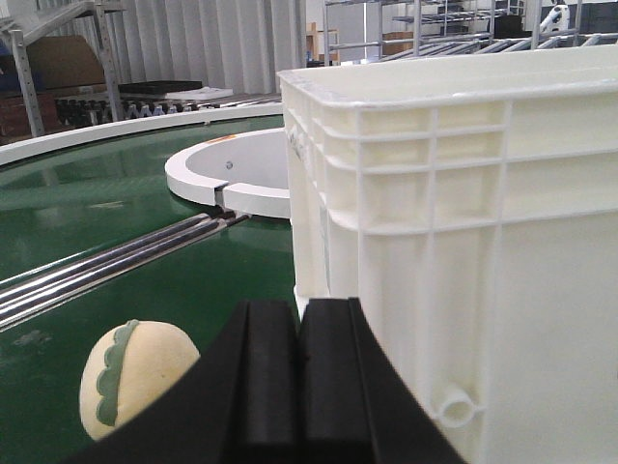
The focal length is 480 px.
Of the spot at pixel (517, 164) and the spot at pixel (103, 289), the more distant from the viewpoint is the spot at pixel (103, 289).
The distance separating the spot at pixel (129, 384) and the spot at pixel (484, 161) is roughly 10 inches.
Seen from the camera, the spot at pixel (484, 161) lies at a depth of 8 inches.
Between the spot at pixel (274, 311) and the spot at pixel (413, 267), the greater distance from the camera belongs to the spot at pixel (413, 267).
The spot at pixel (463, 337) lies at roughly 9 inches from the camera.
A string stretched from the spot at pixel (517, 164) to the spot at pixel (463, 337) would measure 4 inches.
